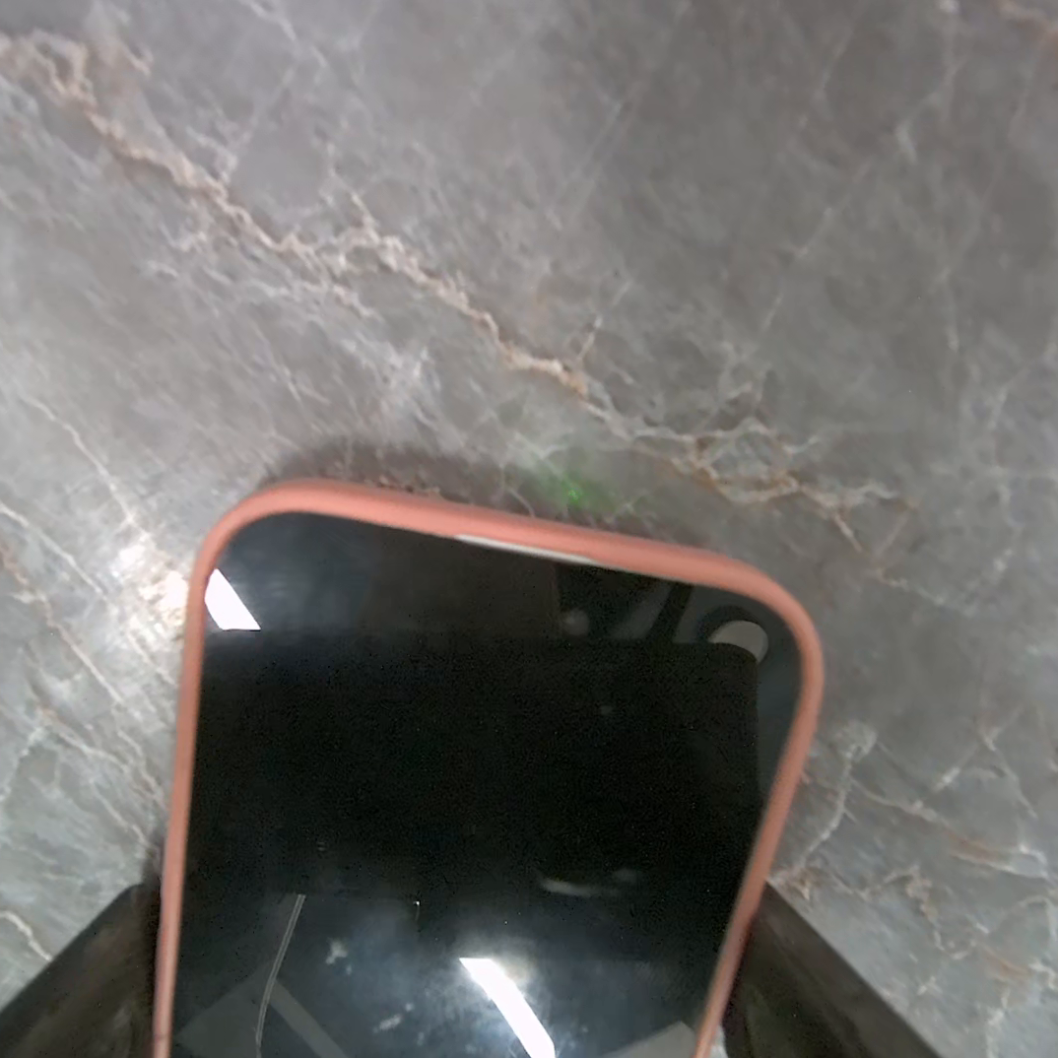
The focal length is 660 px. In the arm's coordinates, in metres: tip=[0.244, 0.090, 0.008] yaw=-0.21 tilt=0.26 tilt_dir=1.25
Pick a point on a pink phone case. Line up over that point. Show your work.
Pink phone case: pixel (349, 501)
Going straight down, the gripper lands at: (437, 934)
Offset right in the picture ≈ -0.010 m
Offset up in the picture ≈ 0.059 m
Picture right, in the arm's axes = (cos(yaw), sin(yaw)) = (cos(-0.21), sin(-0.21)) = (0.978, -0.208)
Picture up, in the arm's axes = (-sin(yaw), cos(yaw)) = (0.208, 0.978)
Move = offset right × picture right + offset up × picture up = -0.010 × (0.978, -0.208) + 0.059 × (0.208, 0.978) = (0.002, 0.060) m
New position = tip + move = (0.244, 0.090) + (0.002, 0.060) = (0.246, 0.150) m
Distance to move = √(0.002² + 0.060²) = 0.060 m
Lined up before moving (within 0.02 m)? 0.060 ≥ 0.02, so no
